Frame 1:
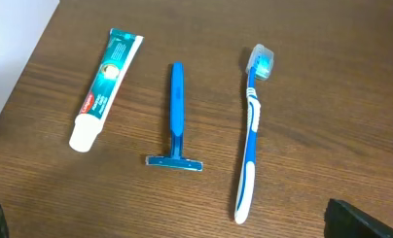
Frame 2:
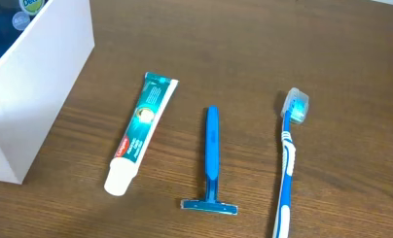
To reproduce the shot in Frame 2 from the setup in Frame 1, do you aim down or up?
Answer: up
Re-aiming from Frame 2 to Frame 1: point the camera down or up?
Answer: down
